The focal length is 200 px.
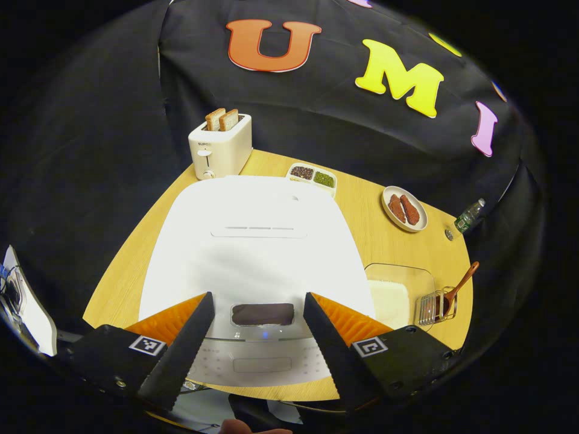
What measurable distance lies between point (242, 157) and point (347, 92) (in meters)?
0.441

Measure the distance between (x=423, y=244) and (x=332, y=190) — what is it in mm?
356

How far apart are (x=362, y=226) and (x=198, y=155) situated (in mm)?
473

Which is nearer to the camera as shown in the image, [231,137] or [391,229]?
[231,137]

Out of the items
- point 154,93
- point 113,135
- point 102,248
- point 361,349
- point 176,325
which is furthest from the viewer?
point 102,248

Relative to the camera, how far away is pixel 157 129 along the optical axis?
20.85 inches

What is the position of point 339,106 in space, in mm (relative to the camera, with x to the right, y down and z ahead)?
(185, -425, 542)

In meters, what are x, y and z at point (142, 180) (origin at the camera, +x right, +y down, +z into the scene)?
(-0.577, -0.170, 0.590)

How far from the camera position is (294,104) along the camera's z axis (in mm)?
554

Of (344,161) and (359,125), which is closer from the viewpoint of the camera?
(359,125)

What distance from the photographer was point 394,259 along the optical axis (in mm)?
439

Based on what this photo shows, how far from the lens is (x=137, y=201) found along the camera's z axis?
0.613 metres

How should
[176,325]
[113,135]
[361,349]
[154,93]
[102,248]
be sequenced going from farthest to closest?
[102,248], [154,93], [113,135], [176,325], [361,349]

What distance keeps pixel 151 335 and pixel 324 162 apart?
2.483ft

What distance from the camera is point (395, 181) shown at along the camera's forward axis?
746mm

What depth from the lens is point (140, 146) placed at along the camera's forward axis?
1.656ft

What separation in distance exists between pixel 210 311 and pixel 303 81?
70.6 cm

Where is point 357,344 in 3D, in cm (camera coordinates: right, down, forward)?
(3.8, 7.3, 7.4)

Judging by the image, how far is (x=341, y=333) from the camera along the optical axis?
95 mm

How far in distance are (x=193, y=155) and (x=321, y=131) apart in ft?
1.467

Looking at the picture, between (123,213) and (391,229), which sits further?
(123,213)

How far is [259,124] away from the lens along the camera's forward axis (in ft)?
2.031

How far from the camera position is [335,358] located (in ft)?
0.267
